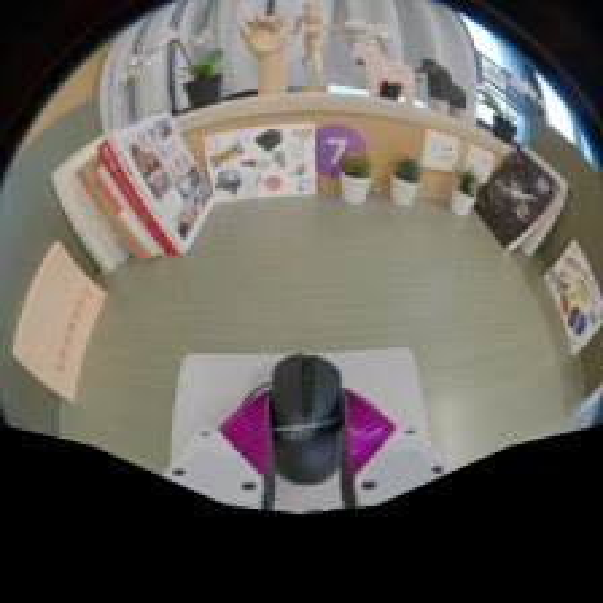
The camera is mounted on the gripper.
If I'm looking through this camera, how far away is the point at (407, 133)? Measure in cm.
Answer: 32.4 cm from the camera.
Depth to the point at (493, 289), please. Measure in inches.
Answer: Roughly 11.0 in.
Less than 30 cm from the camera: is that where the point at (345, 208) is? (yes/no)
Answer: no
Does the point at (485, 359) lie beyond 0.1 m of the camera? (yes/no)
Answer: yes
